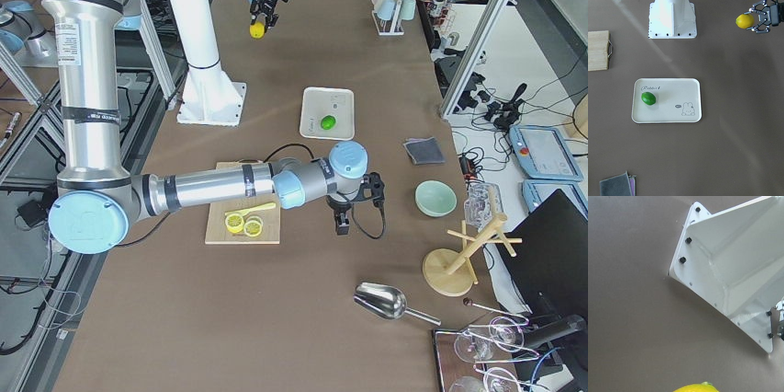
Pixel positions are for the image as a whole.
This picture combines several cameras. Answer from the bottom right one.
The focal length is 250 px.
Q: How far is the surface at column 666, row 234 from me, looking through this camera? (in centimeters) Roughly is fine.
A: 46 centimeters
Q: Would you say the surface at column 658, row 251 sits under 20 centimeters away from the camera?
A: No
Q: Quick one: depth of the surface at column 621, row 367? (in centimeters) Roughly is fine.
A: 27 centimeters
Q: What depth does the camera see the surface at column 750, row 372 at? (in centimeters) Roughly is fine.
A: 43 centimeters
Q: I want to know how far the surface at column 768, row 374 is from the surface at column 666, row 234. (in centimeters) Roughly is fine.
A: 31 centimeters
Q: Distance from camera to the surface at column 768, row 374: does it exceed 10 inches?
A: Yes
